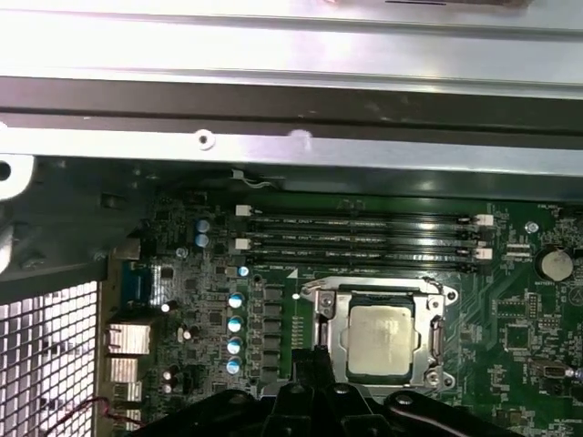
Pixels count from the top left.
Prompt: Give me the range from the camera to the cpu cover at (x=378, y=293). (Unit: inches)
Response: About 9.0 inches

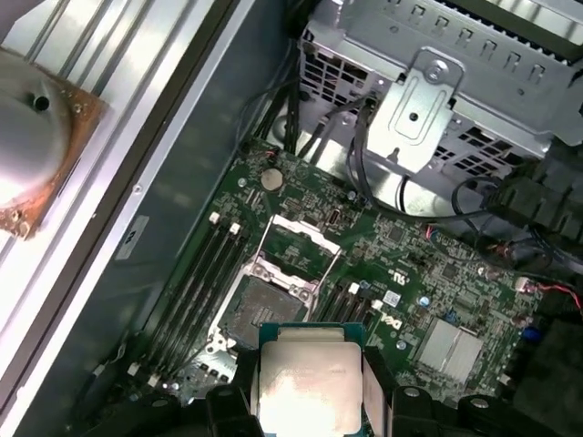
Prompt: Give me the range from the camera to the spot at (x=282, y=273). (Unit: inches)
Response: About 12.5 inches

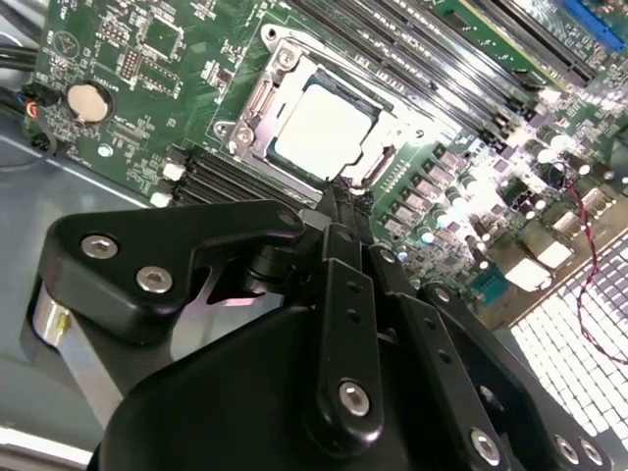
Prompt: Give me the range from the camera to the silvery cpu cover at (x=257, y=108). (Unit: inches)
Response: About 8.0 inches

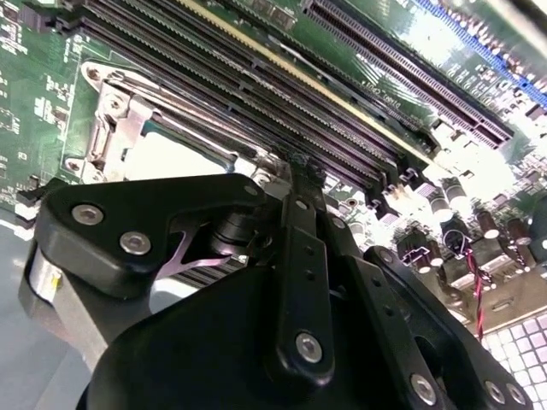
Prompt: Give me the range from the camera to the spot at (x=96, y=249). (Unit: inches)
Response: About 2.6 inches

